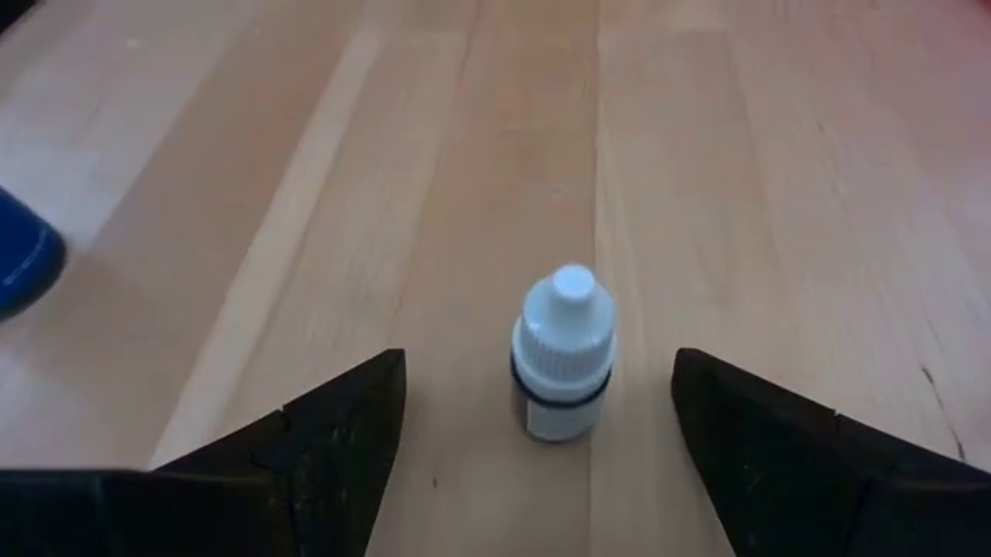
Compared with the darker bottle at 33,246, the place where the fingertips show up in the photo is lower.
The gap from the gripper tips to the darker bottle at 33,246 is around 14 centimeters.
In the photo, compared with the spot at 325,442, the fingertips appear higher.
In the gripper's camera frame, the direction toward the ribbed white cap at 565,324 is up.
